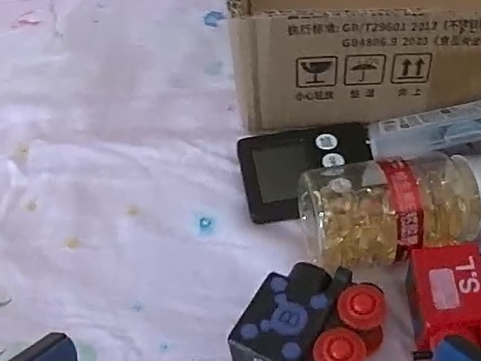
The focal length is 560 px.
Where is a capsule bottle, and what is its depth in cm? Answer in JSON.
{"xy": [403, 209], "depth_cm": 21.7}
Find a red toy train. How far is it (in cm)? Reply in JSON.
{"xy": [468, 295], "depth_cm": 20.6}
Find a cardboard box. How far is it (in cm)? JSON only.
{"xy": [441, 56], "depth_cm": 25.9}
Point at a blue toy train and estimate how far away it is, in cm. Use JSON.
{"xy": [305, 332], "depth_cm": 20.0}
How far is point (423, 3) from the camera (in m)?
0.36
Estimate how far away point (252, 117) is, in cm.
28.8
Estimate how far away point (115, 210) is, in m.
0.27
